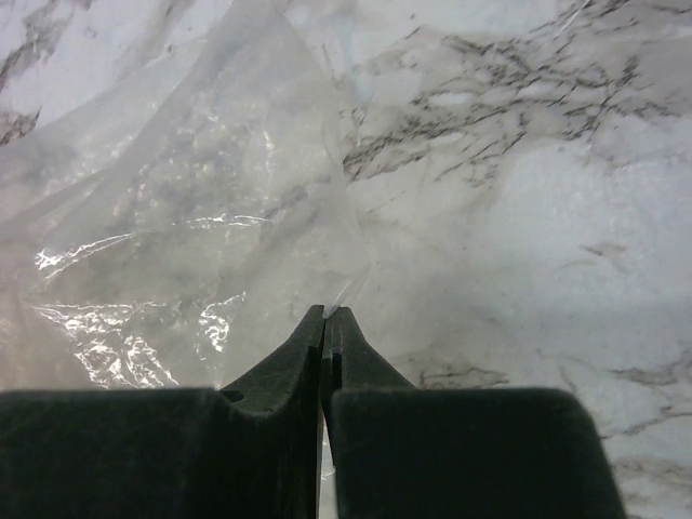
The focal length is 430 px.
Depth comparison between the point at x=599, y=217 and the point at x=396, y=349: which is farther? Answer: The point at x=396, y=349.
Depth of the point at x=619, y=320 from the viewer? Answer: 16.8 cm or so.
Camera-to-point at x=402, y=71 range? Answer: It's about 20.2 cm away.
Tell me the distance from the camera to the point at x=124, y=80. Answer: The point at x=124, y=80 sits about 27.6 cm away.
